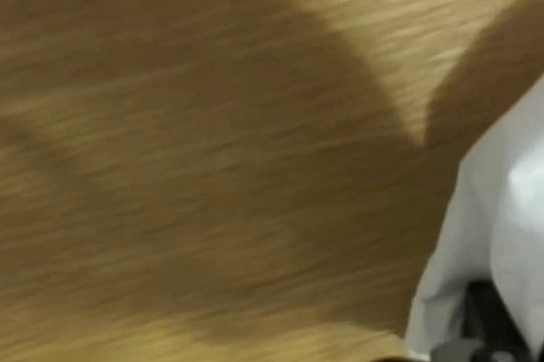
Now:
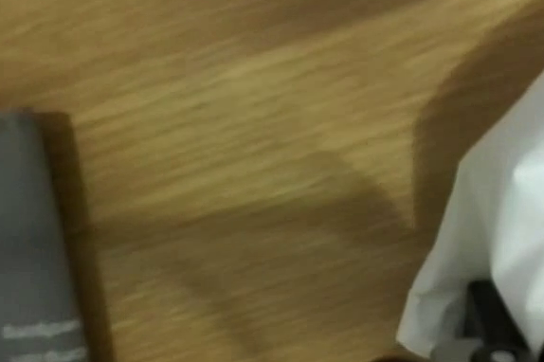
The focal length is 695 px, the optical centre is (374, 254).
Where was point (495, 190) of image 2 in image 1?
moved
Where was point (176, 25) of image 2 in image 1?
out of view
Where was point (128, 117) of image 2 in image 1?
out of view
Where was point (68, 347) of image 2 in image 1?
out of view
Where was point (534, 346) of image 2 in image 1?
on the gripper
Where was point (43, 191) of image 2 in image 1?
out of view
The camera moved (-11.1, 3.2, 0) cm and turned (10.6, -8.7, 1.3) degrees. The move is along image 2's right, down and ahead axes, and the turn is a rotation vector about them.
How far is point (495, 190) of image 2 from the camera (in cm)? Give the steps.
Match in image 1: it moved, so can't triangulate
Estimated depth ~ 13.5 cm
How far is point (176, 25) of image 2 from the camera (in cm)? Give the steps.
Match in image 1: out of view, so can't triangulate
Estimated depth ~ 16.8 cm
